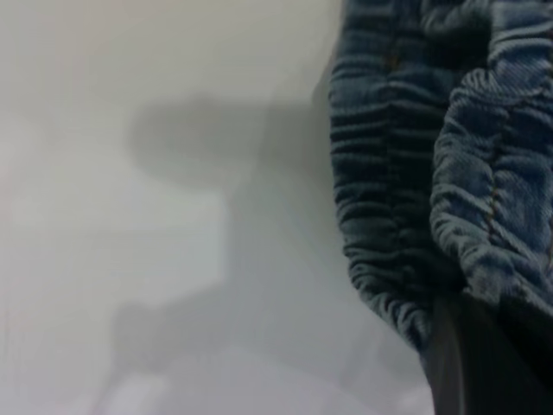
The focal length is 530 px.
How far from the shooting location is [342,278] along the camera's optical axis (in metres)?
0.203

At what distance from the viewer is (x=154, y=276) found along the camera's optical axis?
0.198 metres

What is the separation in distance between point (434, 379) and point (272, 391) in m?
0.095

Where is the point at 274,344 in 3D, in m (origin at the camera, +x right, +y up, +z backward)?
(-0.003, -0.050, -0.202)

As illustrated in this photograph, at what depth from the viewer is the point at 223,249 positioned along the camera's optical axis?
199 mm

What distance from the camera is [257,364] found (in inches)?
7.95

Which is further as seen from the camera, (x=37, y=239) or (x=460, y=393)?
(x=37, y=239)

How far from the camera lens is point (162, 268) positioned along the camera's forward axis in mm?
198

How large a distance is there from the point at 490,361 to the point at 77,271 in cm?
15.2

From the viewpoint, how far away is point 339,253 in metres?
0.202

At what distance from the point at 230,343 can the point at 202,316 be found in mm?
15

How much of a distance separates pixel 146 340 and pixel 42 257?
0.159 ft

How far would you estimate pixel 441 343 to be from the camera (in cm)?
11.2

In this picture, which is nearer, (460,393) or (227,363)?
(460,393)

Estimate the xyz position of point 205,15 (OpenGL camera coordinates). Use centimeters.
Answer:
(-2.7, 7.1, -18.9)

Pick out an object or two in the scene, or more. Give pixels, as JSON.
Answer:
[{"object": "gathered denim", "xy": [449, 172]}]

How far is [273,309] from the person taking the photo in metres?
0.201
